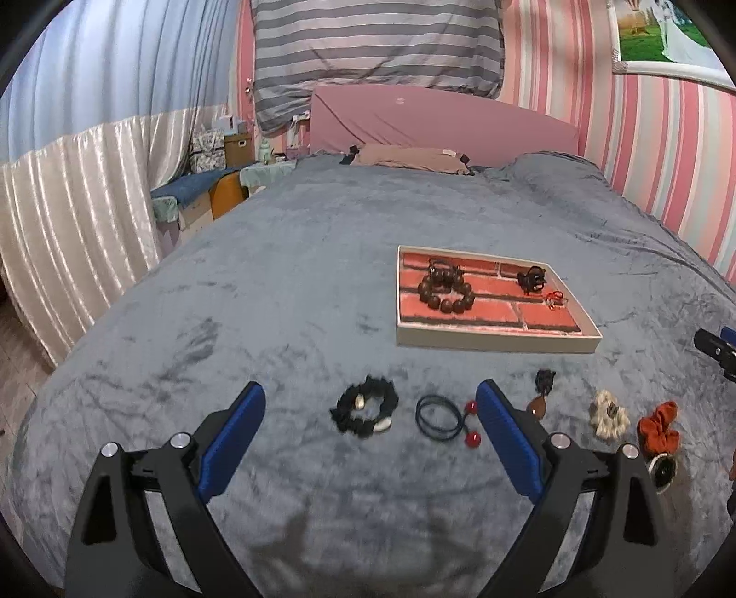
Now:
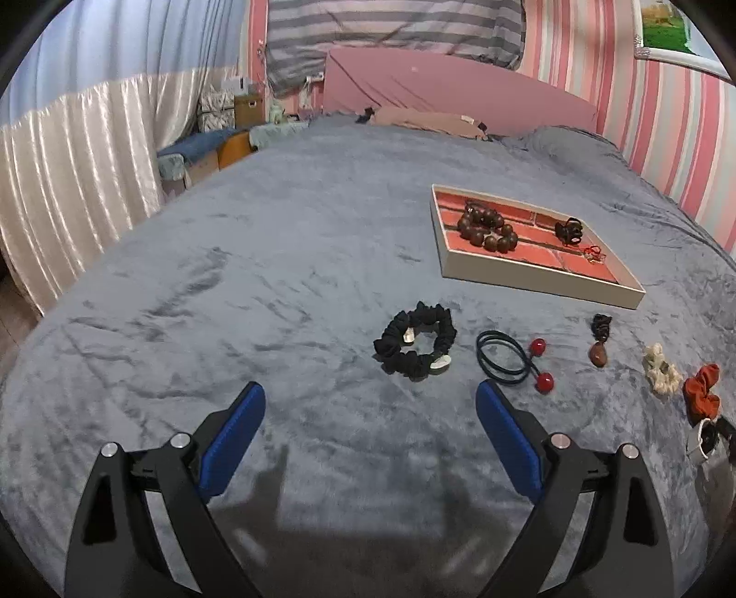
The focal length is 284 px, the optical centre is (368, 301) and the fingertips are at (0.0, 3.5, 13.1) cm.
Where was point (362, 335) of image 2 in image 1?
[323, 402]
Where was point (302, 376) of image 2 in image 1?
[277, 434]
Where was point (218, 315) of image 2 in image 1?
[213, 383]
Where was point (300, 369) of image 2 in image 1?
[276, 428]
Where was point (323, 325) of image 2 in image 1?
[293, 394]
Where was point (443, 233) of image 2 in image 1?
[399, 303]
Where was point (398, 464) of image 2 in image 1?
[344, 500]
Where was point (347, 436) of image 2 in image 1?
[310, 479]
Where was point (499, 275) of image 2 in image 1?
[448, 341]
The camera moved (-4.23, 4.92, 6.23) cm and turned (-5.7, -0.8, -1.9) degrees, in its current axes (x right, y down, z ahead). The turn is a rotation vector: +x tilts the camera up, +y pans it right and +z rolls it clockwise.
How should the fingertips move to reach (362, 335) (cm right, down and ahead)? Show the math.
In image 1: (323, 402)
Lens distortion: too large to triangulate
Estimated depth ≈ 23.9 cm
Right of the camera = (x − centre x) × depth ÷ focal length = (362 − 368) × 23.9 ÷ 284 = -0.5 cm
Down from the camera = (y − centre y) × depth ÷ focal length = (335 − 301) × 23.9 ÷ 284 = 2.9 cm
Offset = (right, down, depth) − fingertips = (-0.5, 2.9, 23.9) − (0.0, 3.5, 13.1) = (-0.5, -0.6, 10.8) cm
Would the fingertips close on that exact spot? no
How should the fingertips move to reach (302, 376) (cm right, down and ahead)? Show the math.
In image 1: (277, 434)
Lens distortion: too large to triangulate
Estimated depth ≈ 20.4 cm
Right of the camera ≈ -4.9 cm
Down from the camera ≈ 5.6 cm
Offset = (right, down, depth) − fingertips = (-4.9, 5.6, 20.4) − (0.0, 3.5, 13.1) = (-4.9, 2.1, 7.3) cm
Would the fingertips close on that exact spot? no
